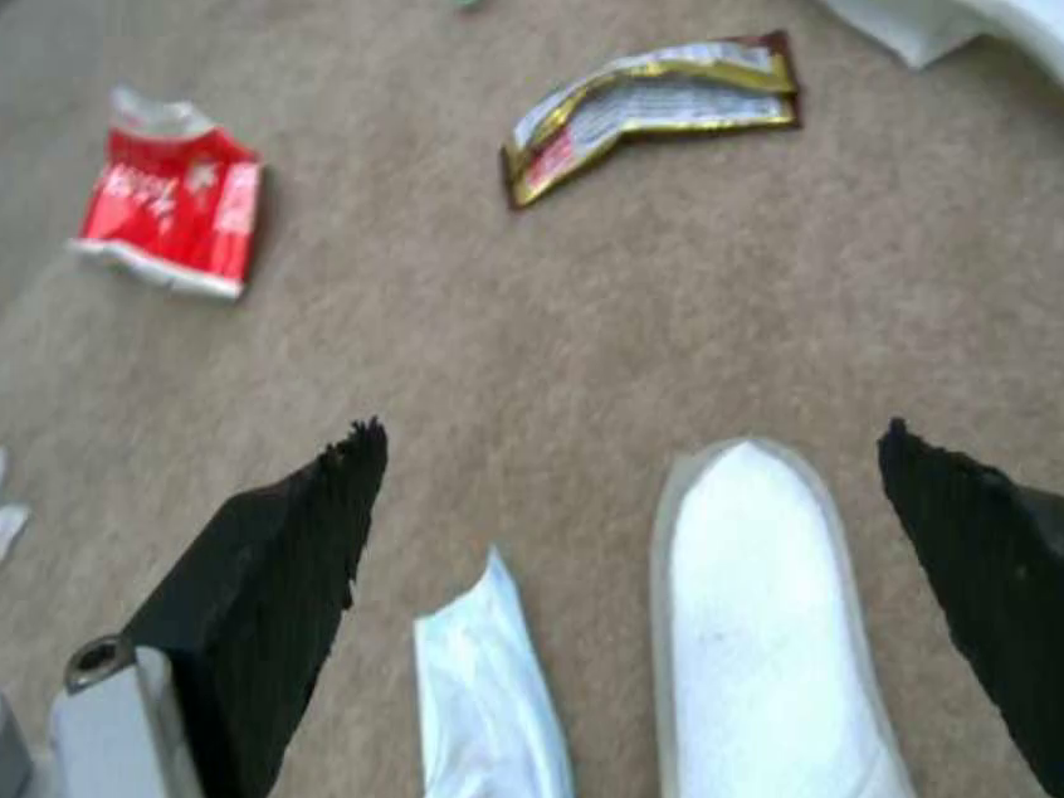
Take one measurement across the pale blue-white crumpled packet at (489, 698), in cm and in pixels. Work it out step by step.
Actual size ≈ 5.6 cm
Opposite edges: (418, 699), (552, 698)
Size in the image = sqrt((552 - 418)^2 + (699 - 698)^2) = 134 px
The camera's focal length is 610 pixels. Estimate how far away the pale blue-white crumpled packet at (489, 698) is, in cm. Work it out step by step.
Distance from the camera = focal length * actual size / size in the image = 610 * 5.6 / 134 = 25.5 cm
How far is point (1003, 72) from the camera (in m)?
0.35
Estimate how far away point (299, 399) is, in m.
0.34
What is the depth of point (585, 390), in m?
0.32
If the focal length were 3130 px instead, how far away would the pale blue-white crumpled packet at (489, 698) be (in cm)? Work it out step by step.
Distance from the camera = focal length * actual size / size in the image = 3130 * 5.6 / 134 = 130.8 cm
